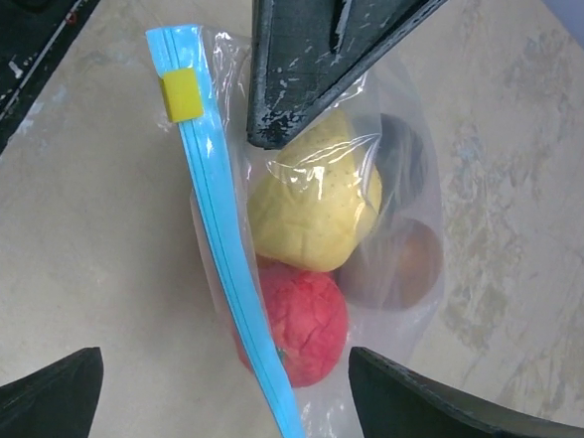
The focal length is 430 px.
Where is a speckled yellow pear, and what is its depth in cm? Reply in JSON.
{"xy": [312, 214], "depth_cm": 19.5}
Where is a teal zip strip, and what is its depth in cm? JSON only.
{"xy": [175, 42], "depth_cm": 12.0}
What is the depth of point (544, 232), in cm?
48.9
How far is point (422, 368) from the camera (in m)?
0.418
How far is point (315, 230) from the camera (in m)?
0.197
